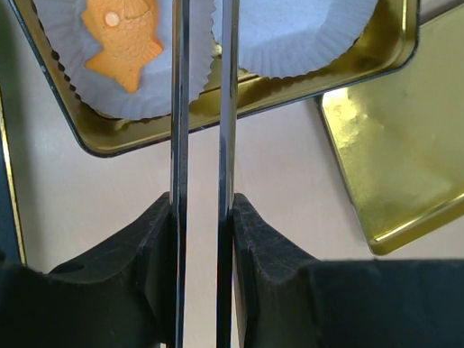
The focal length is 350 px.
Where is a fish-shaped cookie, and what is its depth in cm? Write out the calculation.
Location: (120, 17)
Opposite edges: (87, 27), (158, 21)
Size in the image = √((158 - 87)² + (27 - 21)²) = 71 px
True size ≈ 3.5 cm
Distance = focal length × true size / size in the image = 350 × 3.5 / 71 = 17.3 cm
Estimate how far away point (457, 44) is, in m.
0.234
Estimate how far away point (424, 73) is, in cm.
24.0
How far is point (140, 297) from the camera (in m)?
0.076
